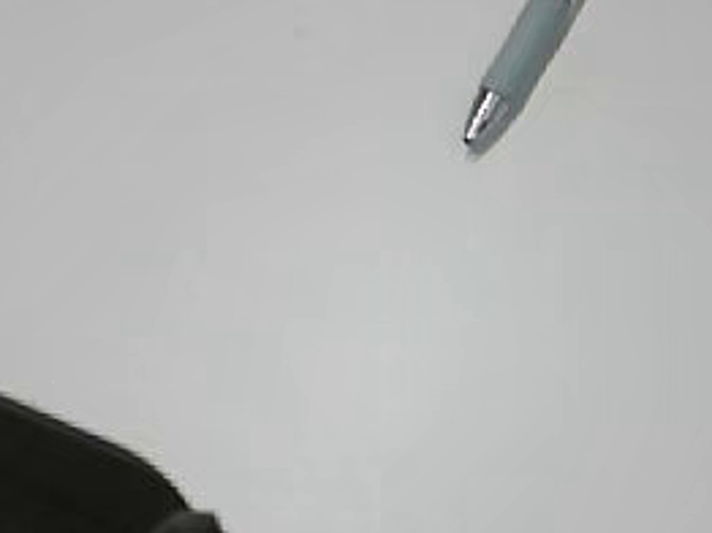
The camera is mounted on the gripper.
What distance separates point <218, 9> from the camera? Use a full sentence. The distance between the lens and point <218, 9> is 15.6 in.
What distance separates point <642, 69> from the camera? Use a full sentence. The distance between the lens and point <642, 69> is 14.6 in.
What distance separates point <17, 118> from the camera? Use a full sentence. The distance between the lens and point <17, 118> is 15.2 in.
